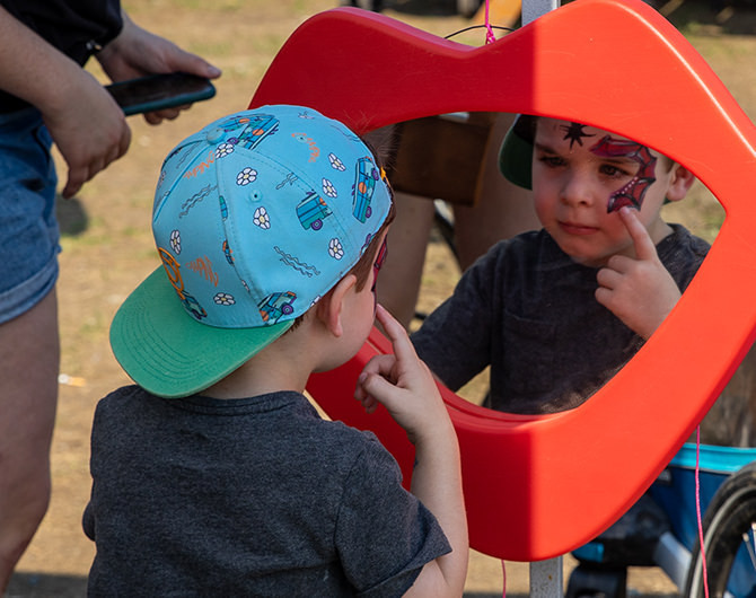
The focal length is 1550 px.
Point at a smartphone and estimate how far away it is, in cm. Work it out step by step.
Position in the image: (160, 91)
Endpoints: (113, 96), (214, 87)
Apparent size = √((214 − 113)² + (96 − 87)²) = 101 px
Real size ≈ 10.8 cm
Distance from the camera = focal length × real size / apparent size = 1550 × 10.8 / 101 = 165.7 cm
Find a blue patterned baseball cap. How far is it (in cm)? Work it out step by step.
Position in the image: (246, 243)
Endpoints: (135, 380), (339, 123)
Apparent size = √((339 − 135)² + (380 − 123)²) = 328 px
Real size ≈ 25.0 cm
Distance from the camera = focal length × real size / apparent size = 1550 × 25.0 / 328 = 118.1 cm
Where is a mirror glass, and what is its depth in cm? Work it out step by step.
Position in the image: (547, 258)
Endpoints: (398, 214), (686, 286)
Apparent size = √((686 − 398)² + (286 − 214)²) = 297 px
Real size ≈ 25.7 cm
Distance from the camera = focal length × real size / apparent size = 1550 × 25.7 / 297 = 134.1 cm
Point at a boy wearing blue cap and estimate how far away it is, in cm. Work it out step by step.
Position in the image: (246, 377)
Endpoints: (256, 110), (277, 594)
Apparent size = √((277 − 256)² + (594 − 110)²) = 484 px
Real size ≈ 37.3 cm
Distance from the camera = focal length × real size / apparent size = 1550 × 37.3 / 484 = 119.5 cm
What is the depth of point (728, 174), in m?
1.17
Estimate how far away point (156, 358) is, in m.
1.22
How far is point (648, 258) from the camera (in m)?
1.26
